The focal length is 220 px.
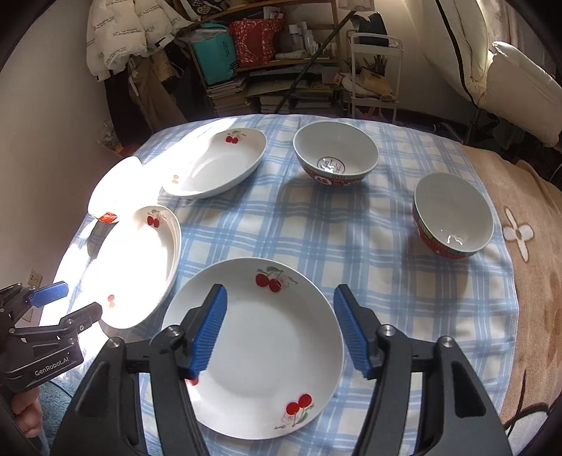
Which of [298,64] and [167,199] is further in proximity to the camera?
[298,64]

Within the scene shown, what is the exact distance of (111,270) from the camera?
0.888 feet

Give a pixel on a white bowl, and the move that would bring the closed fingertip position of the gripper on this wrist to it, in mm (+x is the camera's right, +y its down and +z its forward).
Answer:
[112,189], offset (-349, -126, 217)

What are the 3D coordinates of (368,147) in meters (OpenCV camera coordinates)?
(0.124, -0.120, 0.270)

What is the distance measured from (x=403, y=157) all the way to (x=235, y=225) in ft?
0.946

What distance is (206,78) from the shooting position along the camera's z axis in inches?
32.03

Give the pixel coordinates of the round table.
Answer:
[369,246]

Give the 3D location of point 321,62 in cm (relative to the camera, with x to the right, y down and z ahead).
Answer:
(19.0, -77.5, 75.0)

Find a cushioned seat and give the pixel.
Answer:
(520, 88)

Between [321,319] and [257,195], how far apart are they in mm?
186

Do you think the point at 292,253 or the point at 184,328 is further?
the point at 292,253

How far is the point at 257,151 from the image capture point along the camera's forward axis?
0.344m

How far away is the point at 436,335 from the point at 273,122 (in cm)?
44.4

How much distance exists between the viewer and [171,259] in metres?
0.265

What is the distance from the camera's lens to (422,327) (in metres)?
0.170

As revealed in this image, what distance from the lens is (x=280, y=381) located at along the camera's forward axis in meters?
0.173

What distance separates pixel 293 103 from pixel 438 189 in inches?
38.27

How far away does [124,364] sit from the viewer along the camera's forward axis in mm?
52

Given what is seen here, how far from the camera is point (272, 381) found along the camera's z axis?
0.174 meters

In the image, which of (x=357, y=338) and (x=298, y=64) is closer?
(x=357, y=338)
